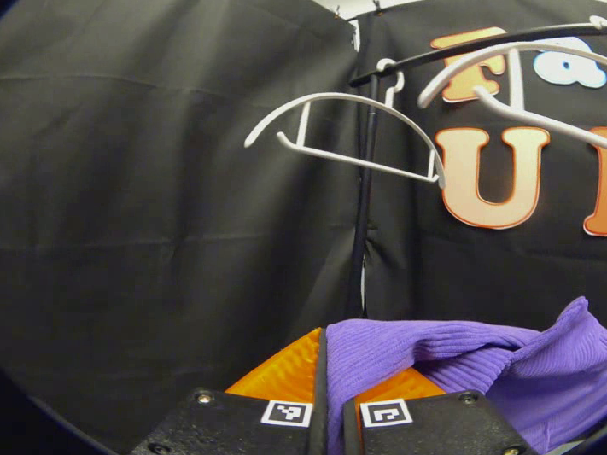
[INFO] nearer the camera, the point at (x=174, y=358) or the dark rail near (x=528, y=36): dark rail near (x=528, y=36)
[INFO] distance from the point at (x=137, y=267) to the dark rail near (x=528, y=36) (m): 0.75
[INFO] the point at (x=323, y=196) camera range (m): 0.79
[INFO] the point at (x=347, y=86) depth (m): 0.81
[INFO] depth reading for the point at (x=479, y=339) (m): 0.09
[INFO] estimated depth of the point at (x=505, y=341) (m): 0.09
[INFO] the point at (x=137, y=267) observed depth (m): 0.48
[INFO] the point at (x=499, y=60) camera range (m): 0.48
